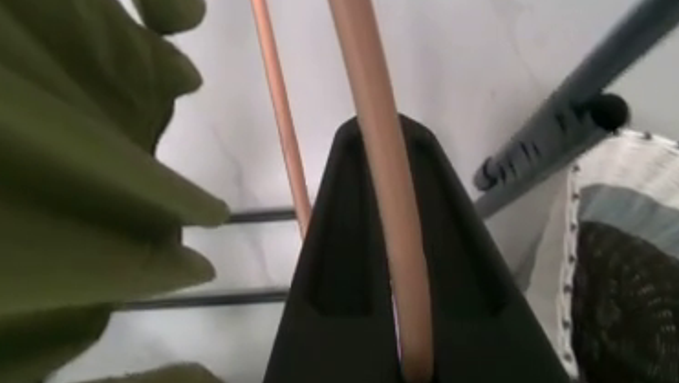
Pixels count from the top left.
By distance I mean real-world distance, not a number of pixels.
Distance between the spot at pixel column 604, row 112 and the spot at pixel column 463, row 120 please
~78.9 centimeters
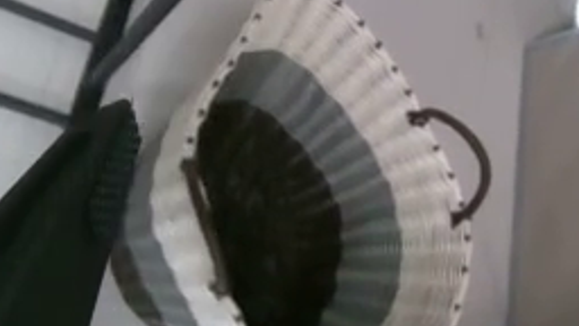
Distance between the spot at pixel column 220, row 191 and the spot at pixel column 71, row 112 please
~25.7 centimeters
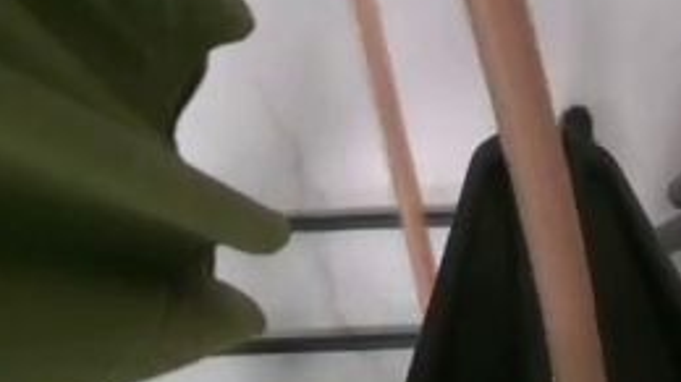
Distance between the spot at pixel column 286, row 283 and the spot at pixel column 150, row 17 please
~66.3 centimeters
